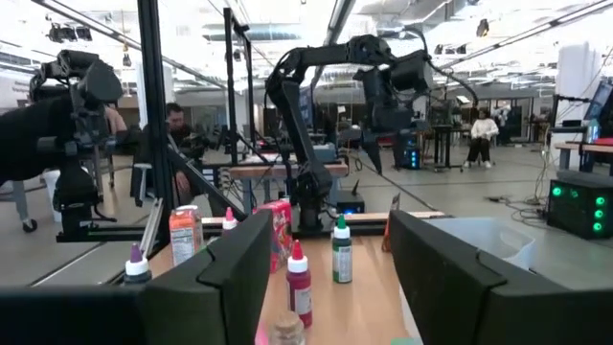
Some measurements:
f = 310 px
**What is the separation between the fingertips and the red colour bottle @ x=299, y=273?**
32.8 cm

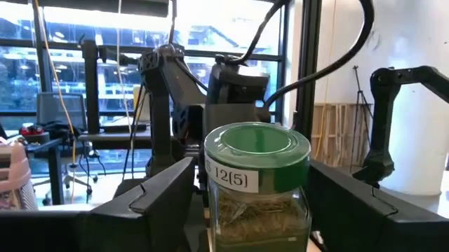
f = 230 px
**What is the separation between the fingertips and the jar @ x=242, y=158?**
2.1 cm

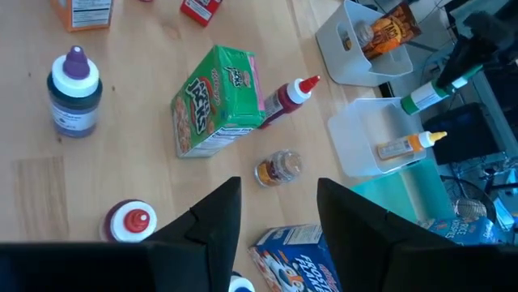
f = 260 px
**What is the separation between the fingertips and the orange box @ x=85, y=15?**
28.6 cm

